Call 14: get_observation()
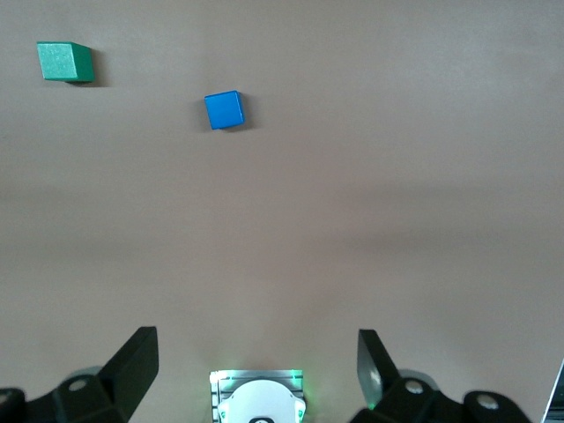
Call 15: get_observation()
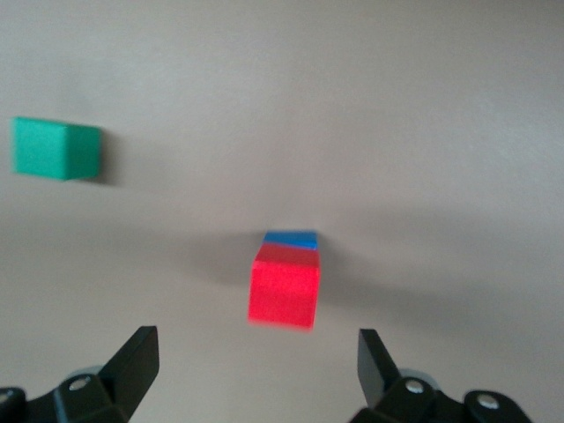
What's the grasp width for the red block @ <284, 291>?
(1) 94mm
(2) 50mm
(2) 50mm
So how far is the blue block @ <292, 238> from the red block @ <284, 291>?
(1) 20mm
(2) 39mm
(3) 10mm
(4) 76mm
(4) 76mm
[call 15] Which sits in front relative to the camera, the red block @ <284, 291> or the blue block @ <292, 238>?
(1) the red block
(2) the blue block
(1) the red block
